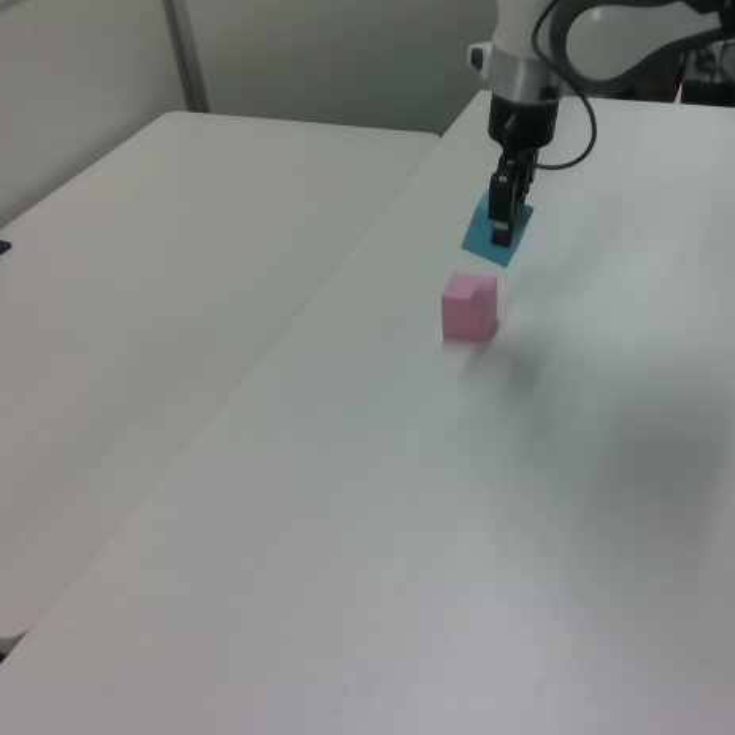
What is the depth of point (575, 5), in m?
0.882
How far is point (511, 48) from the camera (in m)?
0.999
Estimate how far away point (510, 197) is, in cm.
106.9
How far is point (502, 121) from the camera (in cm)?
105.6
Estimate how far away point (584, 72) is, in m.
0.897
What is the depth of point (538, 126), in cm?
105.1
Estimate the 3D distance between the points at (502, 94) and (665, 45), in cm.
20.8
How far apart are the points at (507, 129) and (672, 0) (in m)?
0.249
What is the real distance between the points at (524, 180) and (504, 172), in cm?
3.8
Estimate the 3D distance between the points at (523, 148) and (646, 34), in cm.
22.4
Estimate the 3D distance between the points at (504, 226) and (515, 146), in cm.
9.9
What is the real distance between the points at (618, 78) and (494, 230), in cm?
28.2
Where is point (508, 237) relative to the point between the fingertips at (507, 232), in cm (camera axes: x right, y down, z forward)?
-0.1, 1.0, -3.5
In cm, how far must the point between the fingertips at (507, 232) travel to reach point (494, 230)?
3.7
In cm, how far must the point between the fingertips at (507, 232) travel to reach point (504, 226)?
5.0
